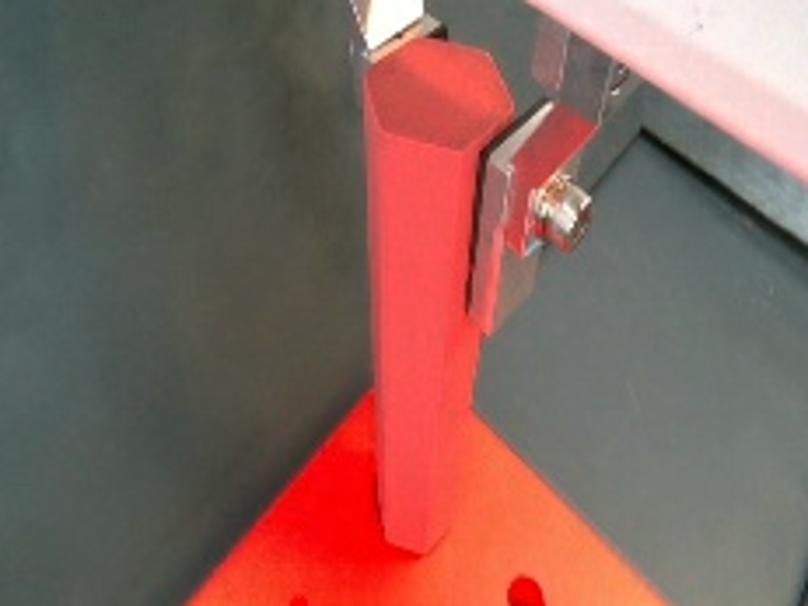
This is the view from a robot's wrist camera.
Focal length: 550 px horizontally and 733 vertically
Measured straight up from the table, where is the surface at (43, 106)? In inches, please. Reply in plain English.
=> It's 5.3 inches up.
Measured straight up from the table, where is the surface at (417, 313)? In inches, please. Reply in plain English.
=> It's 6.1 inches up.
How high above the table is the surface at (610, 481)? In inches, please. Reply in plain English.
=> Its height is 0.0 inches.
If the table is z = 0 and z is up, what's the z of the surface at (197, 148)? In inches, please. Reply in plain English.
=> It's 4.3 inches up.
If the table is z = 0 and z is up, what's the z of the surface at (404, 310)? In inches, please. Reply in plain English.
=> It's 6.1 inches up.
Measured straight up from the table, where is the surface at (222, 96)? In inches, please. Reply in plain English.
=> It's 4.6 inches up.
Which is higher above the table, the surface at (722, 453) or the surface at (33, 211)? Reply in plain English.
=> It's the surface at (33, 211).
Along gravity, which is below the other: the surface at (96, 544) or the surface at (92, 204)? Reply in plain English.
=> The surface at (96, 544) is lower.
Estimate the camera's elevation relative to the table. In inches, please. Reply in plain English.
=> It's 10.6 inches up.
